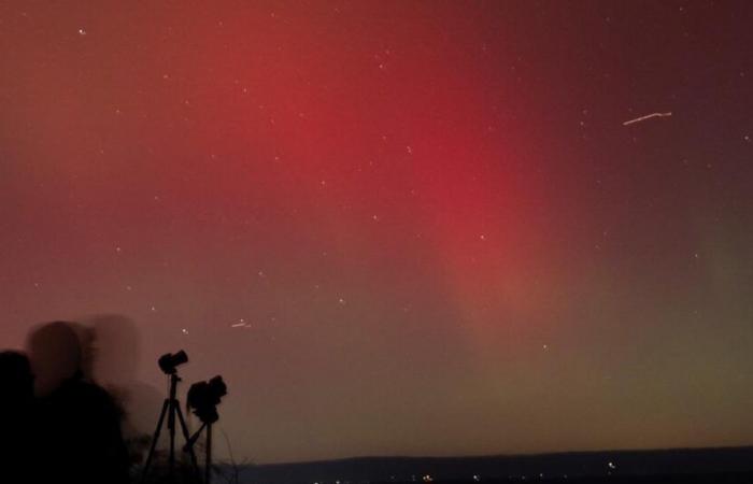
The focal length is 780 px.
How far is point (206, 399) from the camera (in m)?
4.762
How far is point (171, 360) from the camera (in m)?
4.412
